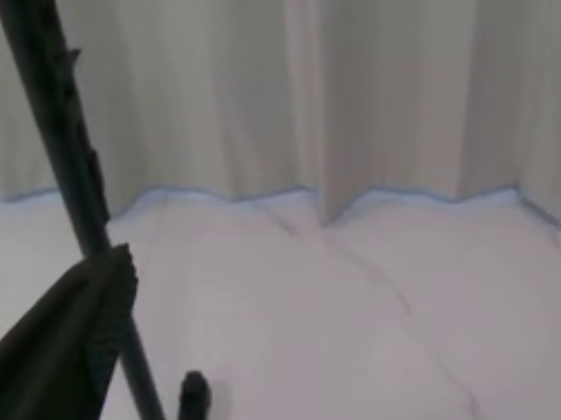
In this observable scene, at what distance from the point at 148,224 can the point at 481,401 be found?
2.274ft

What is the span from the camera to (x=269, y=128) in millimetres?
1328

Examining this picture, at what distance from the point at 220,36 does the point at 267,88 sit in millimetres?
120

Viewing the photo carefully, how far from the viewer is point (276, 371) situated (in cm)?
107.4

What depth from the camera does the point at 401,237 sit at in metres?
1.304

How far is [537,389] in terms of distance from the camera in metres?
1.009

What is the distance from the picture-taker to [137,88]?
132.7cm

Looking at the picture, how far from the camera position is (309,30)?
1151 mm

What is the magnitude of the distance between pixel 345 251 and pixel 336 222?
8.5 centimetres

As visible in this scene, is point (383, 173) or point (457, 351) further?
point (383, 173)

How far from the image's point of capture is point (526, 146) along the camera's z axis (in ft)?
4.265

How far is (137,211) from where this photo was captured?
4.613 ft

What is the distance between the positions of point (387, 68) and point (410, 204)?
27.4 centimetres

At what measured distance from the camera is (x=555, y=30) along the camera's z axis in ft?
3.796

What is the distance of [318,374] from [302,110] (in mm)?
461

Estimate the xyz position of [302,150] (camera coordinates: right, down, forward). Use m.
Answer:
(0.045, -0.104, 1.331)

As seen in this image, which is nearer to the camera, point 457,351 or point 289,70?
point 457,351

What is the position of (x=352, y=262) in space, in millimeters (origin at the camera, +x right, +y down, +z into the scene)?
(128, 93, 1257)

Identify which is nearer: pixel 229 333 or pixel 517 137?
pixel 229 333

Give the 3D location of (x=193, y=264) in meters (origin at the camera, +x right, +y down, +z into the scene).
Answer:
(-0.147, 0.098, 1.277)

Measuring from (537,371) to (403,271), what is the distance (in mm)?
295
